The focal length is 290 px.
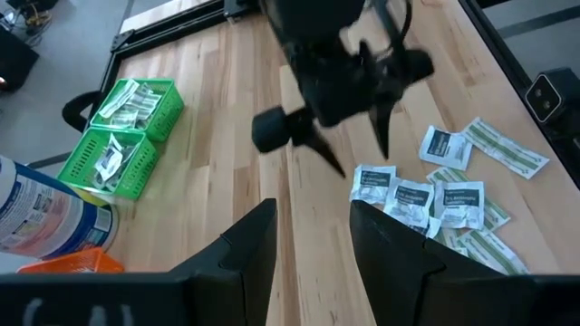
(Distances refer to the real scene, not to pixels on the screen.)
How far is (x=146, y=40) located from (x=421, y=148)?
2.223ft

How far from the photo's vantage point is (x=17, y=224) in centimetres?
35.1

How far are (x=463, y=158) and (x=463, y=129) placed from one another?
4.0 centimetres

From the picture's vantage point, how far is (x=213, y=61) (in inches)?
23.95

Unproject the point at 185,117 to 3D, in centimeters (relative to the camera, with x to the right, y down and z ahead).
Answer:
(-20.1, -9.2, 55.5)

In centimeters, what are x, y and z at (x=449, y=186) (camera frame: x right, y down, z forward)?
(18.4, 2.4, 34.2)

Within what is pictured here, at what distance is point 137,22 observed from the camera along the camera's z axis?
2.558ft

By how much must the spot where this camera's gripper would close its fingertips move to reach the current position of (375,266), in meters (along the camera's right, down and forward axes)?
(0.014, 0.010, -0.026)

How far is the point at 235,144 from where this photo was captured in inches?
19.03

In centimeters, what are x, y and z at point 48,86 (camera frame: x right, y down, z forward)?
(-222.8, -72.6, 265.8)

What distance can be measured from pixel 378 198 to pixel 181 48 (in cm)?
56.6

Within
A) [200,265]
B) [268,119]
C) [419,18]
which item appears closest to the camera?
[200,265]

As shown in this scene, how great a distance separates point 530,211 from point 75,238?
1.879 ft

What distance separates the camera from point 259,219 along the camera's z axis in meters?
0.085

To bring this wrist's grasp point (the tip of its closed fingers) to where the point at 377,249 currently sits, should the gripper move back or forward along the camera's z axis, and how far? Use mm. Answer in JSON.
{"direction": "back", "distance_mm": 28}

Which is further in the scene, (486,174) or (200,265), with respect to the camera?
(486,174)

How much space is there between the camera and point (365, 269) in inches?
3.57

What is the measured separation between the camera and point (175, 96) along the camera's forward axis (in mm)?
538

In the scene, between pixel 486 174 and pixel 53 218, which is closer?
pixel 486 174

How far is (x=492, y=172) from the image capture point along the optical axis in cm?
33.7

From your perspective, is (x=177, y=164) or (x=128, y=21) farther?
(x=128, y=21)

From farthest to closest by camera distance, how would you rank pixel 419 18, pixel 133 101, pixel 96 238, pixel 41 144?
pixel 41 144 → pixel 133 101 → pixel 419 18 → pixel 96 238

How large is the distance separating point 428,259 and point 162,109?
531 mm

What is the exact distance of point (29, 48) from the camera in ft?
9.569

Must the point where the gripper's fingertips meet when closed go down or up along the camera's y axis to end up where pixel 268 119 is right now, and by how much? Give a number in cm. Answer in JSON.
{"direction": "up", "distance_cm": 6.6}

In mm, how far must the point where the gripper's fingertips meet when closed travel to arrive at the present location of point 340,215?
271

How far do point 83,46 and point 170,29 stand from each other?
9.398ft
